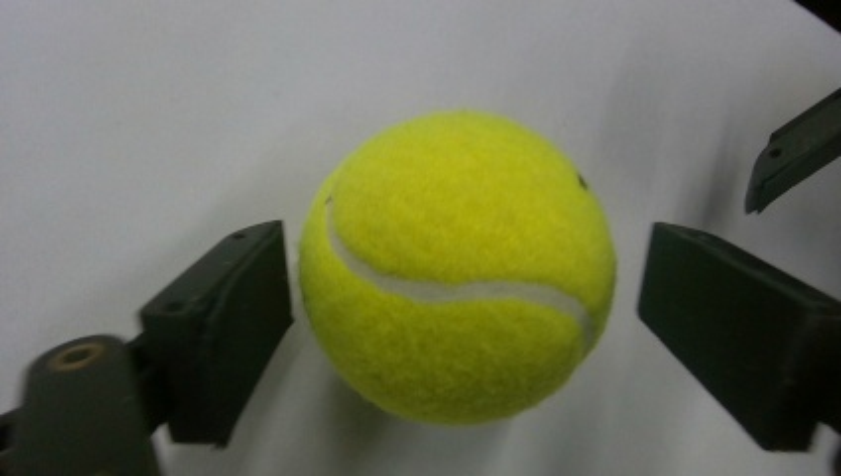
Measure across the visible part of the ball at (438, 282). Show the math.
Real size: about 5.4 cm
Edges: (330, 360), (580, 181)
Apparent size = sqrt((580 - 330)^2 + (360 - 181)^2) = 307 px
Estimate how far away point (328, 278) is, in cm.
7.5
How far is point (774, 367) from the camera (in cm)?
6.8
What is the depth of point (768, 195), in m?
0.14
